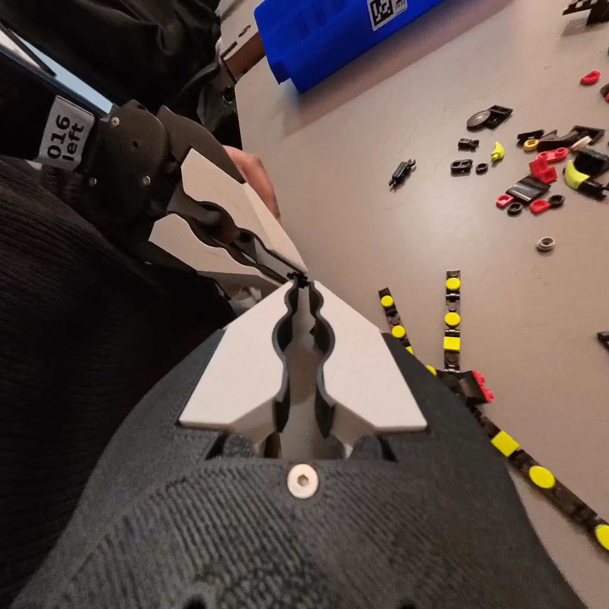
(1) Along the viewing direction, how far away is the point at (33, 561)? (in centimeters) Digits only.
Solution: 12.0
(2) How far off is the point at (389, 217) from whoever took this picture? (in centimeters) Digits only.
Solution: 21.7
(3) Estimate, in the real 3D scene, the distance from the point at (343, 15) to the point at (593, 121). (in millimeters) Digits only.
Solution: 297
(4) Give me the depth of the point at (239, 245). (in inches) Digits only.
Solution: 11.2
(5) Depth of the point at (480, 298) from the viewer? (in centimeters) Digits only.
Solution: 15.9
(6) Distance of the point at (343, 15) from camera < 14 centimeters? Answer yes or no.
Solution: No.
